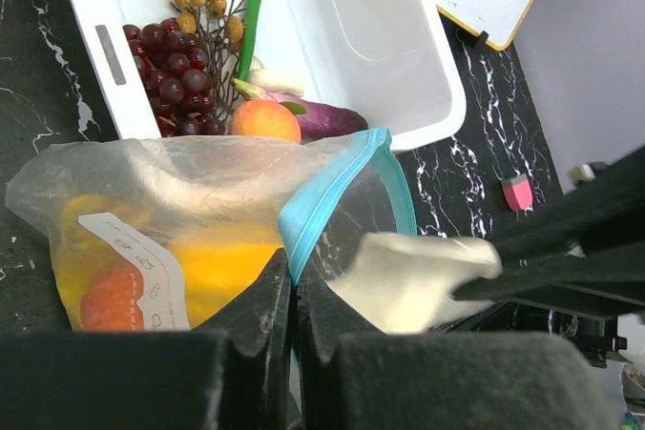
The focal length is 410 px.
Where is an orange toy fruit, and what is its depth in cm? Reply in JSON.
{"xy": [262, 119], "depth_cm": 36.8}
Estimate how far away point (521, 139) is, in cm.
69.5
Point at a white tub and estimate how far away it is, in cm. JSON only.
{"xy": [349, 24], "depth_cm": 47.3}
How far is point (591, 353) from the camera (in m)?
0.489
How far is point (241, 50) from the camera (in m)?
0.413
